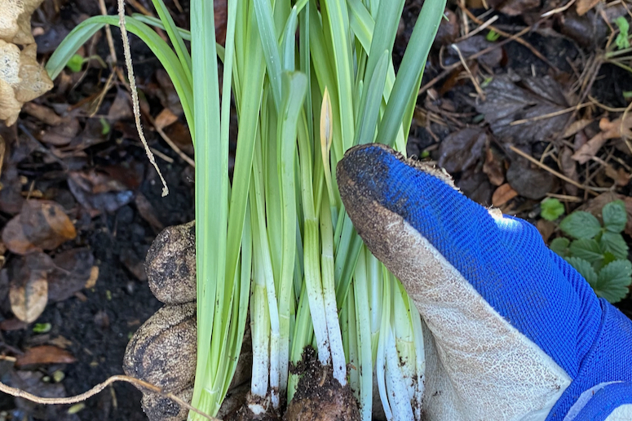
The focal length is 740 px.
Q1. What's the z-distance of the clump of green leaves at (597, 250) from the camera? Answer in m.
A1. 0.333 m

